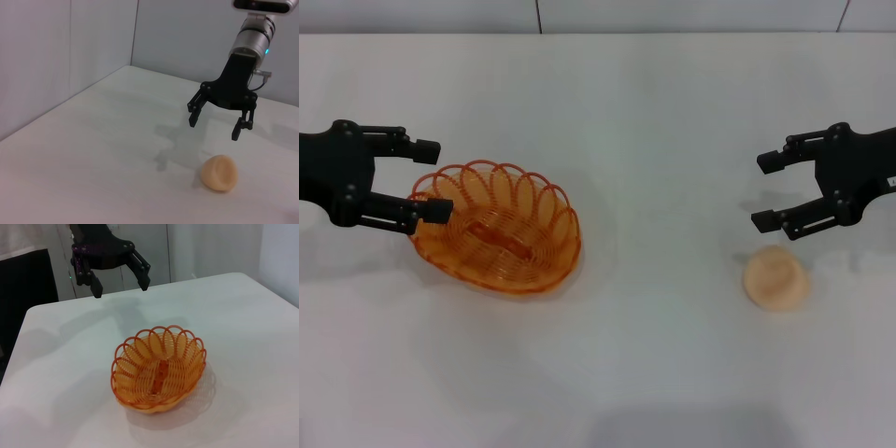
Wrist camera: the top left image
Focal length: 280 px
lens-to-surface at (x=223, y=33) distance (cm): 81.5
further back: the surface at (x=49, y=125) or the pastry at pixel (x=219, y=172): surface at (x=49, y=125)
the surface at (x=167, y=156) z-depth (cm): 51.2
the surface at (x=55, y=61) z-depth (cm): 55.8
the pastry at pixel (x=219, y=172) to the surface at (x=55, y=61) dist (cm): 36.7
